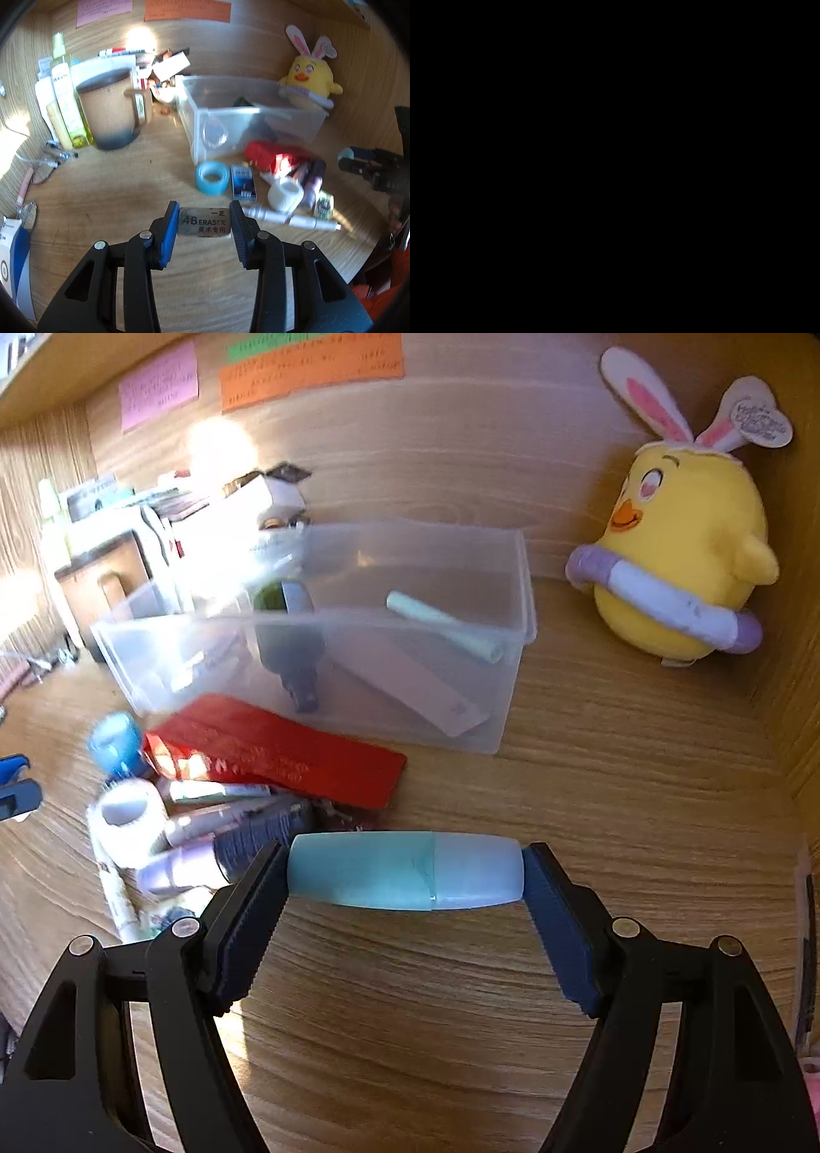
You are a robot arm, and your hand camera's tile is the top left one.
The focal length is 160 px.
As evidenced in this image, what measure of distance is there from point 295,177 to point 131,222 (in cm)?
20.7

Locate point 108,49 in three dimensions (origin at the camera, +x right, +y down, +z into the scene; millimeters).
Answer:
(-225, -271, 241)

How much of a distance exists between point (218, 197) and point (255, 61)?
409 mm

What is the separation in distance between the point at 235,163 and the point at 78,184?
9.03 inches

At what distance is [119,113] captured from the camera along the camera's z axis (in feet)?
0.604

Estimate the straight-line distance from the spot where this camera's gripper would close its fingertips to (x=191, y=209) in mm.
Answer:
19

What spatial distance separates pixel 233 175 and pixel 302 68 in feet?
1.252

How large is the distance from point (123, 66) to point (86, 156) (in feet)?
0.529

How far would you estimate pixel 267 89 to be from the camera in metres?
0.324

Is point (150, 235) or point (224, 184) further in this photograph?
point (224, 184)

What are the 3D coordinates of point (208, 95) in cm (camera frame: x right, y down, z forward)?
(0.8, -14.4, 30.4)

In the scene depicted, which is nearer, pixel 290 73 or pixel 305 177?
pixel 305 177

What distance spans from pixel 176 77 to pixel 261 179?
0.225 meters

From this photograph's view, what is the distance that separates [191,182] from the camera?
0.189 meters

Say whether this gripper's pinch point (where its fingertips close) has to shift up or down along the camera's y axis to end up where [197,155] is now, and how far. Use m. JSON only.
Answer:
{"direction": "up", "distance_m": 0.047}

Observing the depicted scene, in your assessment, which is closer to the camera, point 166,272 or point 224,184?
point 166,272

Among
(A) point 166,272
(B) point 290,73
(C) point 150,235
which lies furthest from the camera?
(B) point 290,73

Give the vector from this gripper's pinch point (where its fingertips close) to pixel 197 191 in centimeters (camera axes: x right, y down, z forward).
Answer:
(-0.7, -0.4, 4.9)

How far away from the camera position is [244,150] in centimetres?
22.5

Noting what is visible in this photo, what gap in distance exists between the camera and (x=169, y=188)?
0.181 m

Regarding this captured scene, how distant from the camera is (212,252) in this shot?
13.0 cm

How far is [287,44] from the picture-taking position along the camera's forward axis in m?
0.325

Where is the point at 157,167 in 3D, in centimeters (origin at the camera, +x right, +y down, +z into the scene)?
(-6.3, 0.3, 20.3)

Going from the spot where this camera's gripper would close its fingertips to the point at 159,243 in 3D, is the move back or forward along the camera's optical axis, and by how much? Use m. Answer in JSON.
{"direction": "back", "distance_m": 0.061}

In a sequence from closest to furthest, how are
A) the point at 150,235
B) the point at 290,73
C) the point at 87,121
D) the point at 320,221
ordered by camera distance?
the point at 150,235 → the point at 320,221 → the point at 87,121 → the point at 290,73

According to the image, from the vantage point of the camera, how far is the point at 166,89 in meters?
0.279

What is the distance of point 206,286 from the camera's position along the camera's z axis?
10.6 centimetres
